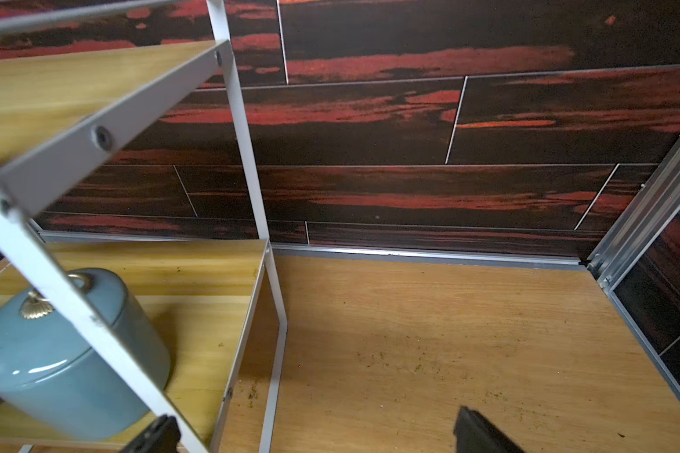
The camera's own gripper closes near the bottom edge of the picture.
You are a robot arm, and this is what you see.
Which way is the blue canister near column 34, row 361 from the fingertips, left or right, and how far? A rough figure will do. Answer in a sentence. The horizontal offset in the image from the tool tip to the blue canister near column 34, row 361 is 14 cm left.
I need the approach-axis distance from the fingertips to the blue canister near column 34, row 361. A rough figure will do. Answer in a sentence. Along the gripper's pointing direction, the blue canister near column 34, row 361 lies ahead of the fingertips by 5 cm.
